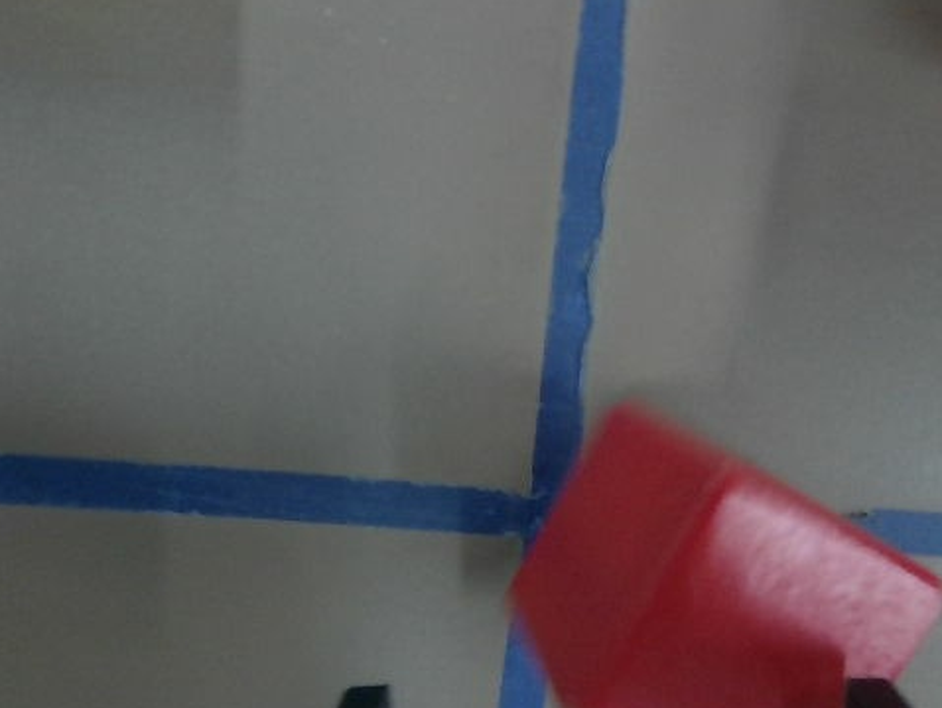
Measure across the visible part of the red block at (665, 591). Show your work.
Real size ≈ 6.0 cm
Endpoints: (546, 523), (842, 693)
Size in the image = √((842 − 546)² + (693 − 523)²) = 341 px
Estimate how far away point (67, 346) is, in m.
0.175
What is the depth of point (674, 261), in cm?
18.7
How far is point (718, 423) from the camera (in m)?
0.193
